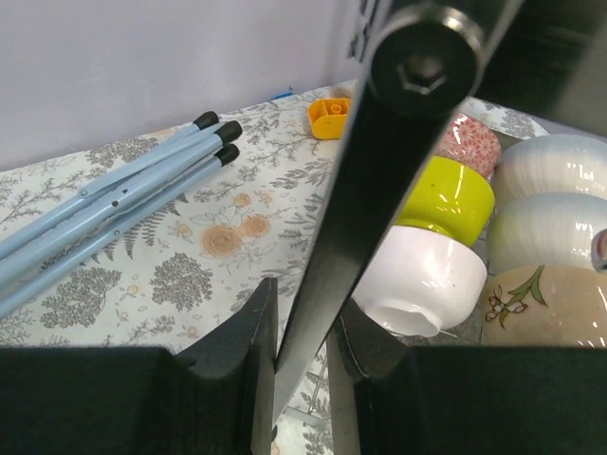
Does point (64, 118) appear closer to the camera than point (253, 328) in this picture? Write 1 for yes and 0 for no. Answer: 0
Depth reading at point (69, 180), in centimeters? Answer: about 45.0 centimetres
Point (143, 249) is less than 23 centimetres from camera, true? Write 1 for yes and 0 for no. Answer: 0
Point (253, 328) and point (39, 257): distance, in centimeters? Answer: about 32.2 centimetres
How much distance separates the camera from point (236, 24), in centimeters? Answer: about 45.8 centimetres
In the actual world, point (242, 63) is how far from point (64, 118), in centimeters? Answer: about 21.0 centimetres
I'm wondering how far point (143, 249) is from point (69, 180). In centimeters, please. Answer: about 12.7 centimetres
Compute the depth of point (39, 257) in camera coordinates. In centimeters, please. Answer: about 34.0 centimetres
